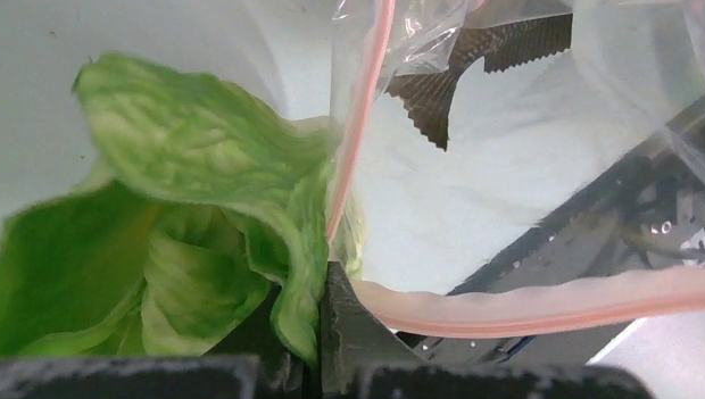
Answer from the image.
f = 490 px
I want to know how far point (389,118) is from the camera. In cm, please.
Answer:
27.4 cm
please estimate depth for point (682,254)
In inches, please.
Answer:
15.9 in
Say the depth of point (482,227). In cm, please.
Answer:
32.0 cm
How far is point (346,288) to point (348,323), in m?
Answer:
0.025 m
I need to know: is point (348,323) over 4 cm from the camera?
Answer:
yes
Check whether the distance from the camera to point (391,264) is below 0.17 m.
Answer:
no
